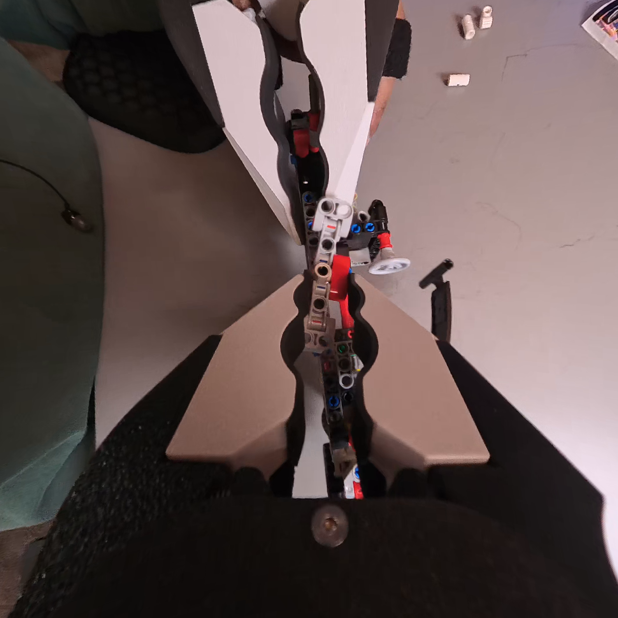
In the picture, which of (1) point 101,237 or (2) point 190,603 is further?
(1) point 101,237

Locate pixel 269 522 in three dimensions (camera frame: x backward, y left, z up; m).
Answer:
(-0.051, 0.006, -0.034)

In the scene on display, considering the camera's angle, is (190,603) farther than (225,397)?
No

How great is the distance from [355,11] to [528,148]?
20.9 centimetres

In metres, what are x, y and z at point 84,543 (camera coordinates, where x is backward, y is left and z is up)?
(-0.054, 0.036, -0.038)

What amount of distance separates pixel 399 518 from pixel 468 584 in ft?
0.04

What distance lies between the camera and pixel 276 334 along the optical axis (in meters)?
0.10

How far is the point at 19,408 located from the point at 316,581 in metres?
0.28

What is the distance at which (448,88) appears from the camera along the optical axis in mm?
261

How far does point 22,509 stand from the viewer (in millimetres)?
277

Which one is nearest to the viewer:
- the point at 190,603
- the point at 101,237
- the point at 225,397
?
the point at 190,603

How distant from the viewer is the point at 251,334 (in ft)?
0.32

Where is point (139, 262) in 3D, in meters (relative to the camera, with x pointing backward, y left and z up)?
(-0.295, 0.150, 0.042)

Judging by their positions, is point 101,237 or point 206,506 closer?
point 206,506

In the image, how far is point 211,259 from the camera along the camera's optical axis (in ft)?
0.93

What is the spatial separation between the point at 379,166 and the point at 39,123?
278 millimetres

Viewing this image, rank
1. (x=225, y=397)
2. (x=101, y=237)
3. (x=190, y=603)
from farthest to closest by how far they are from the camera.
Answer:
(x=101, y=237), (x=225, y=397), (x=190, y=603)

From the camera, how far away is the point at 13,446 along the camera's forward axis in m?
0.23

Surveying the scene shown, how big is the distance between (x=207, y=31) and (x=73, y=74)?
0.28m

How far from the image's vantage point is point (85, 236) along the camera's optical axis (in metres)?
0.29

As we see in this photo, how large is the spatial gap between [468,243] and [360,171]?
4.30 inches

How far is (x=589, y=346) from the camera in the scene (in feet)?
0.71

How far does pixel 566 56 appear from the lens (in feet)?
0.80
